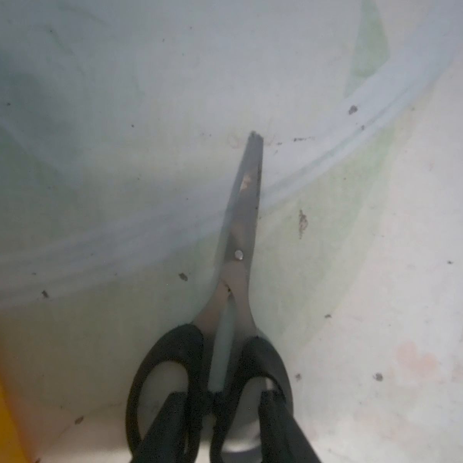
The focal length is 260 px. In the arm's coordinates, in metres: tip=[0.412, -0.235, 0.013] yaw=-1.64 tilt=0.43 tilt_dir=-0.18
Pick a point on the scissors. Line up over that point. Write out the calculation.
Scissors: at (183, 346)
Spot straight below the gripper: (224, 390)
Error right in the image ≈ -0.013 m
Error up in the image ≈ 0.019 m
Image right, in the arm's axes = (cos(yaw), sin(yaw)) = (cos(-1.64), sin(-1.64)) = (-0.069, -0.998)
Image up, in the arm's axes = (-sin(yaw), cos(yaw)) = (0.998, -0.069)
Move = error right × image right + error up × image up = -0.013 × (-0.069, -0.998) + 0.019 × (0.998, -0.069) = (0.020, 0.012) m
Target = tip + move = (0.412, -0.235) + (0.020, 0.012) = (0.432, -0.223) m
Distance to move = √(0.020² + 0.012²) = 0.023 m
Lined up before moving (within 0.02 m)? 0.023 ≥ 0.02, so no
